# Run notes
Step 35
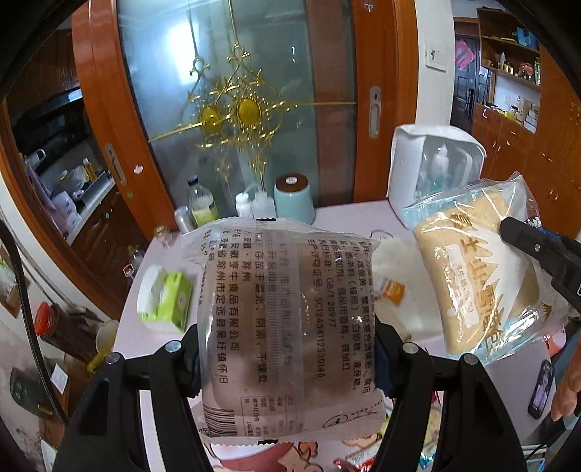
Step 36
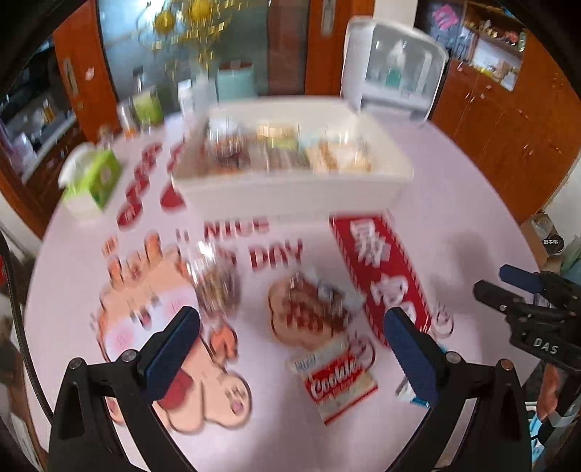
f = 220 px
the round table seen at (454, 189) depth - 38.4 cm.
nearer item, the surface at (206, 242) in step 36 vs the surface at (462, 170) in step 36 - The surface at (206, 242) in step 36.
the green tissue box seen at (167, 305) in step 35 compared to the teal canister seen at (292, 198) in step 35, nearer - The green tissue box.
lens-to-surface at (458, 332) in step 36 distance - 22.4 cm.
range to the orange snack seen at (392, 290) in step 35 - 44.7 cm.
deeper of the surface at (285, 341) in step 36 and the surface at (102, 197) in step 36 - The surface at (102, 197) in step 36.
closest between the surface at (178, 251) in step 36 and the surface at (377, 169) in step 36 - The surface at (178, 251) in step 36.
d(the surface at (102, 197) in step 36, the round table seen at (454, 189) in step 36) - 73.7 cm.
